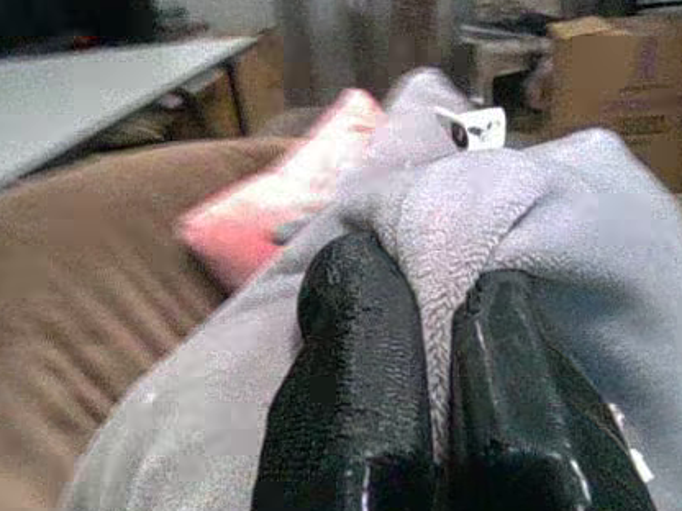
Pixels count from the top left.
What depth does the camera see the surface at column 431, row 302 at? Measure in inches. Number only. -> 3.2
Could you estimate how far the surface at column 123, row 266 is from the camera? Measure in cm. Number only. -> 65.6
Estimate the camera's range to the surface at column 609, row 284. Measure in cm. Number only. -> 9.5
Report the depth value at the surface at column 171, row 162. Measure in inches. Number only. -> 31.0
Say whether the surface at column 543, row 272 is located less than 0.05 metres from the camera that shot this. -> nope
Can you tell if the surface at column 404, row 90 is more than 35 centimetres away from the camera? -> yep
